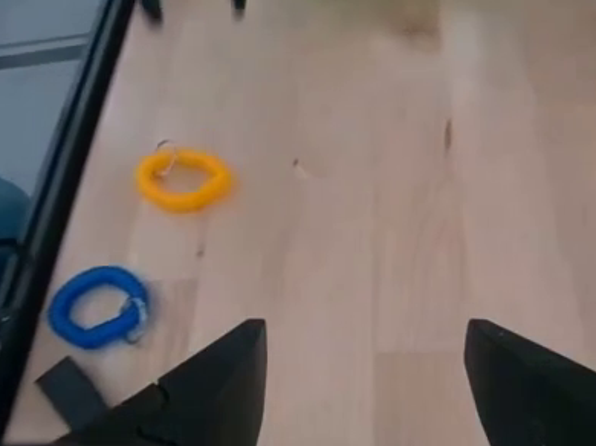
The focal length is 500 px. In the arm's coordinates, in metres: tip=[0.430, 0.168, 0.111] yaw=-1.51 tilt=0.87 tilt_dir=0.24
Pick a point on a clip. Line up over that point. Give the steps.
Clip: at (71, 390)
Where the gripper would land: (408, 432)
Offset right in the image ≈ -0.158 m
Offset up in the image ≈ 0.021 m
Image right, in the arm's axes = (cos(yaw), sin(yaw)) = (cos(-1.51), sin(-1.51)) = (0.061, -0.998)
Image up, in the arm's axes = (-sin(yaw), cos(yaw)) = (0.998, 0.061)
Move = offset right × image right + offset up × image up = -0.158 × (0.061, -0.998) + 0.021 × (0.998, 0.061) = (0.011, 0.159) m
Target = tip + move = (0.430, 0.168) + (0.011, 0.159) = (0.441, 0.327) m
Length of the move = √(0.011² + 0.159²) = 0.159 m
Lined up already (within 0.02 m)? 0.159 ≥ 0.02, so no
